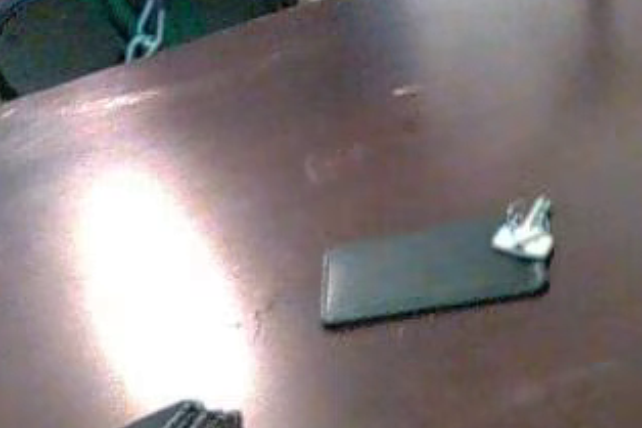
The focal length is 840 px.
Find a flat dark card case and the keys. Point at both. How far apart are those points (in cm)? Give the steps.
Flat dark card case: at (430, 271), depth ≈ 38.8 cm
Keys: at (526, 228), depth ≈ 39.6 cm
Gap across the image ≈ 5.1 cm
Depth gap = 39.6 - 38.8 = 0.8 cm
Distance = sqrt(gap across the image^2 + depth gap^2) = sqrt(5.1^2 + 0.8^2) = 5.2 cm
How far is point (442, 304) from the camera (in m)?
0.367
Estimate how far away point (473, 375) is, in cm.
33.0
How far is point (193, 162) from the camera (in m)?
0.554
